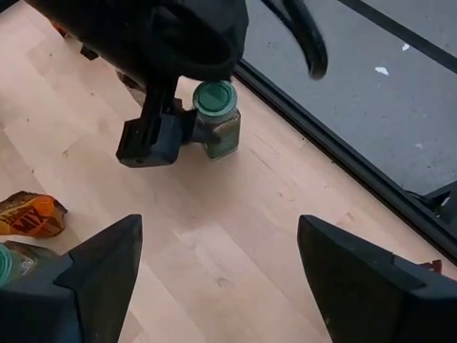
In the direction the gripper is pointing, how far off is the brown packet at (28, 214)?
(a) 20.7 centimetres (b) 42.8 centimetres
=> (a)
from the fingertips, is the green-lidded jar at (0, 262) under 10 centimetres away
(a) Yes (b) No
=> (b)
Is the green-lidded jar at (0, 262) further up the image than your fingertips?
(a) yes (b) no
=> (b)
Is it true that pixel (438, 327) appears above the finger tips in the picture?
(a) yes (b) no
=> (b)
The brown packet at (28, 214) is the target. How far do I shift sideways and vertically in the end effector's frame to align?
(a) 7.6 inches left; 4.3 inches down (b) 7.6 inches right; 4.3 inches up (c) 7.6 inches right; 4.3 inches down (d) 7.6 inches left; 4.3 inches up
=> (a)
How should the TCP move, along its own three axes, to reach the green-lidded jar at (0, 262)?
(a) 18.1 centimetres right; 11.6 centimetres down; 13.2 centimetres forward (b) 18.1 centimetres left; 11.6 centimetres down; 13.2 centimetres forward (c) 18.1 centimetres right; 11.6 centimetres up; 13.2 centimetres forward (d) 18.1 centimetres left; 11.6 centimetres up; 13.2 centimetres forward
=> (b)
